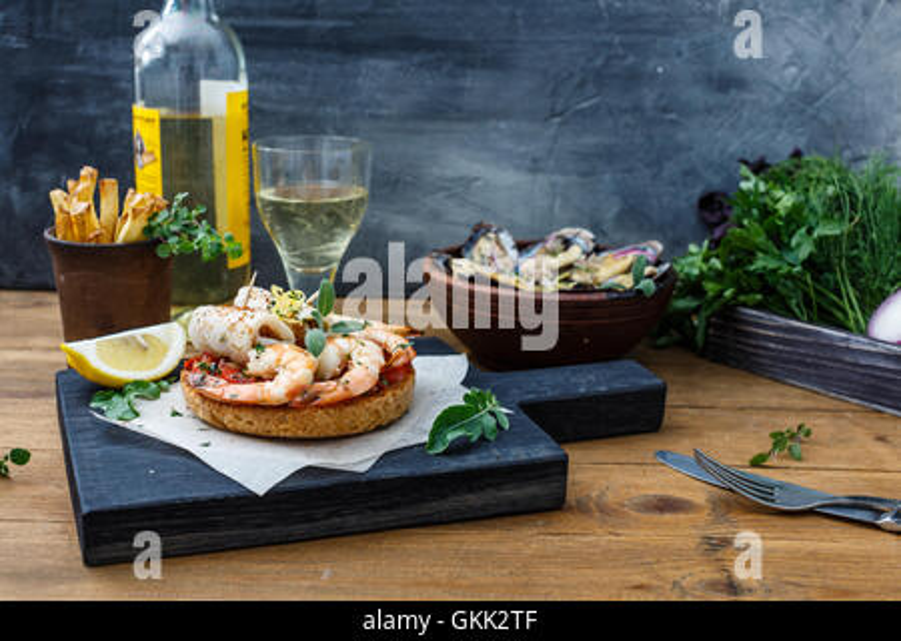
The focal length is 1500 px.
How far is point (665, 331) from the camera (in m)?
1.06
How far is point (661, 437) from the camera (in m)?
0.88
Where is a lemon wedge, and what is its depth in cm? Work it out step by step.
Position in the image: (129, 355)
Opposite edges: (69, 363), (185, 345)
Span in pixels = sqrt((185 - 69)^2 + (363 - 345)^2) = 117 px
Actual span ≈ 6.7 cm
Depth = focal length * actual span / span in pixels = 1500 * 6.7 / 117 = 85.9 cm
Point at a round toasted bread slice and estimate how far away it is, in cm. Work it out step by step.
Position in the image: (307, 415)
Opposite edges: (199, 417), (409, 405)
Span in pixels = sqrt((409 - 199)^2 + (417 - 405)^2) = 210 px
Actual span ≈ 11.0 cm
Depth = focal length * actual span / span in pixels = 1500 * 11.0 / 210 = 78.6 cm
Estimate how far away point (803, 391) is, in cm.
96.0
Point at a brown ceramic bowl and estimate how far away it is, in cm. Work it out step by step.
Position in the image: (573, 319)
Opposite edges: (437, 311), (653, 325)
Span in pixels = sqrt((653 - 437)^2 + (325 - 311)^2) = 216 px
Actual span ≈ 13.5 cm
Depth = focal length * actual span / span in pixels = 1500 * 13.5 / 216 = 93.8 cm
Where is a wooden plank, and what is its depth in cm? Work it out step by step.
Position in the image: (295, 501)
Opposite edges: (75, 489), (563, 485)
Span in pixels = sqrt((563 - 75)^2 + (489 - 485)^2) = 488 px
Actual span ≈ 24.3 cm
Depth = focal length * actual span / span in pixels = 1500 * 24.3 / 488 = 74.7 cm
